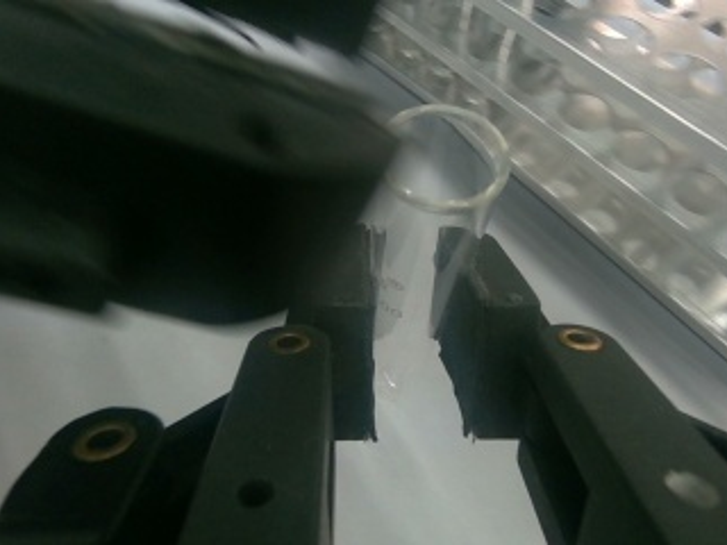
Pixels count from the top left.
The picture puts the surface at x=328, y=405 at a depth of 6.2 centimetres.
The picture puts the surface at x=571, y=141 at a depth of 17.0 centimetres.
The picture puts the surface at x=721, y=287 at a depth of 15.8 centimetres.
The picture puts the surface at x=235, y=344 at a depth of 18.4 centimetres.
The picture puts the surface at x=82, y=412 at a depth of 17.1 centimetres.
